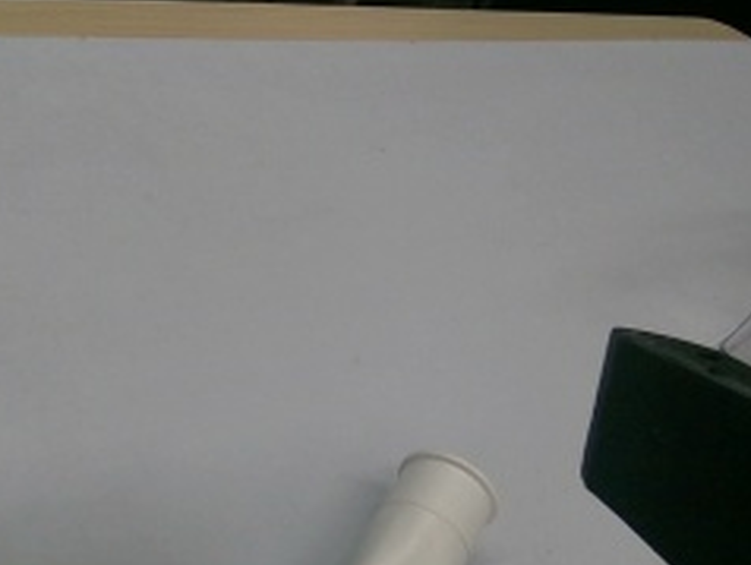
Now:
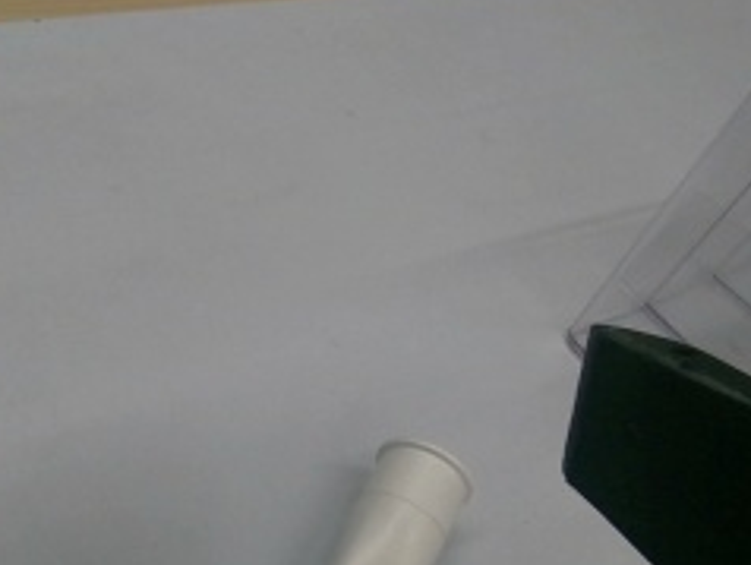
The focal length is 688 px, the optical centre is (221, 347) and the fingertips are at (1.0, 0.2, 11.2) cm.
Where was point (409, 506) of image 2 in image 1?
[434, 517]
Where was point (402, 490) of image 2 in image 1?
[427, 501]
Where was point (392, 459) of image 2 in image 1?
[416, 470]
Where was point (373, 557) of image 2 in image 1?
[396, 564]
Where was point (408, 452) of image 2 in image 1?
[433, 465]
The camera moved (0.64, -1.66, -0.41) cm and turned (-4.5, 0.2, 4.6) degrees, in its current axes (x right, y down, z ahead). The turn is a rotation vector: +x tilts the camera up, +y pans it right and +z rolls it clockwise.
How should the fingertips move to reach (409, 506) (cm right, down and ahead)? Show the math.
Match in image 1: (434, 517)
Lens distortion: small
With the camera's turn undone = (434, 517) rotated by (4.5, -0.2, -4.6) degrees = (439, 443)
Shift in y = 443 - 506 = -63 px
Pixels from centre = 443 - 347 = 96 px
Depth = (focal length * move down - pixels from centre * move ahead) / shift = (688 * (-1.66) - 96 * (-0.41)) / (-63) = (-1142.08 - (-39.36)) / (-63) = -1102.72 / (-63) = 17.5 cm
Right of the camera = (x - centre x) * depth / focal length = (409 - 221) * 17.5 / 688 = 4.8 cm
Down from the camera = (y - centre y) * depth / focal length = (506 - 347) * 17.5 / 688 = 4.0 cm
Offset = (right, down, depth) - fingertips = (4.8, 4.0, 17.5) - (1.0, 0.2, 11.2) = (3.8, 3.8, 6.3) cm
Between the fingers? no
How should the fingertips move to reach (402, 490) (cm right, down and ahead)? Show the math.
Match in image 1: (427, 501)
Lens distortion: small
With the camera's turn undone = (427, 501) rotated by (4.5, -0.2, -4.6) degrees = (431, 428)
Shift in y = 428 - 490 = -62 px
Pixels from centre = 428 - 347 = 81 px
Depth = (focal length * move down - pixels from centre * move ahead) / shift = (688 * (-1.66) - 81 * (-0.41)) / (-62) = (-1142.08 - (-33.21)) / (-62) = -1108.87 / (-62) = 17.9 cm
Right of the camera = (x - centre x) * depth / focal length = (402 - 221) * 17.9 / 688 = 4.7 cm
Down from the camera = (y - centre y) * depth / focal length = (490 - 347) * 17.9 / 688 = 3.7 cm
Offset = (right, down, depth) - fingertips = (4.7, 3.7, 17.9) - (1.0, 0.2, 11.2) = (3.7, 3.5, 6.7) cm
Between the fingers? no
